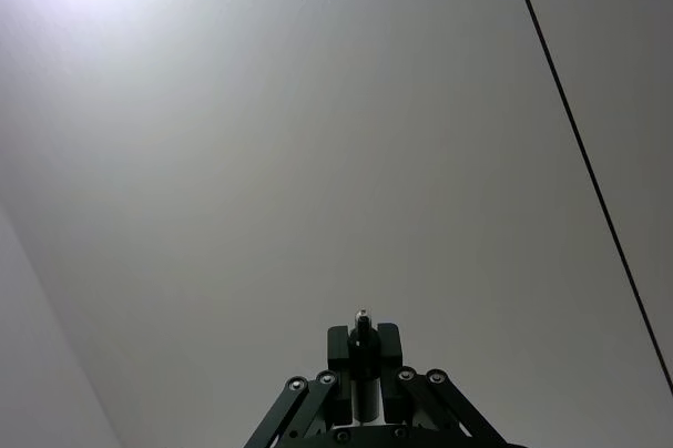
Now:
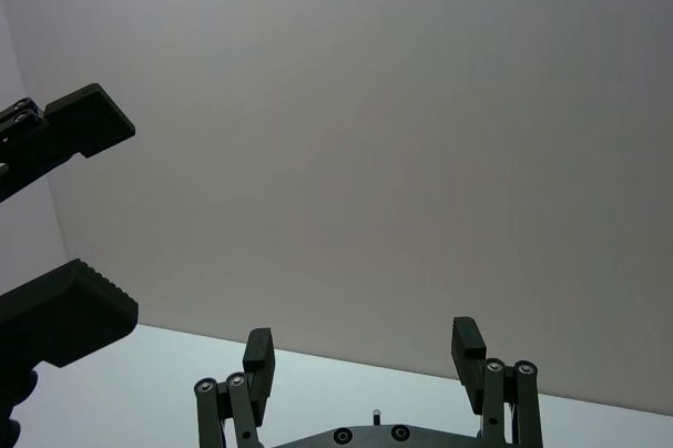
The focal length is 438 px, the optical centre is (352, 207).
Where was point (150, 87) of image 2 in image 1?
[154, 282]
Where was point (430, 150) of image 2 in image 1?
[401, 286]
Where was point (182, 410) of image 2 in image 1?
out of view
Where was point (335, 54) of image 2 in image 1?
[301, 228]
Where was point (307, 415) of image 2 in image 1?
out of view
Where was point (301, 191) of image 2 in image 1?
[305, 341]
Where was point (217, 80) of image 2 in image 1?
[210, 266]
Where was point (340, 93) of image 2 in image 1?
[314, 257]
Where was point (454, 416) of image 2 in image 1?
out of view
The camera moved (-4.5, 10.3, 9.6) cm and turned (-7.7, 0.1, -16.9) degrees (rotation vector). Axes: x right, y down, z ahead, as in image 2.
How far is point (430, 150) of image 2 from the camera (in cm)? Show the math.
In image 1: (401, 286)
Lens distortion: small
Corrected for the turn = (401, 286) rotated by (7.7, -0.1, 16.9) degrees = (383, 238)
Shift in y = 238 − 150 = 88 px
Pixels from centre = 238 − 207 = 31 px
Depth = (focal length × move down − pixels from centre × move ahead) / shift = (438 × 10.3 − 31 × 9.6) / 88 = (4511.4 − 297.6) / 88 = 4213.8 / 88 = 47.9 cm
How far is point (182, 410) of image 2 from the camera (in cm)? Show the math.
In image 1: out of view, so can't triangulate
Estimated depth ≈ 52.9 cm
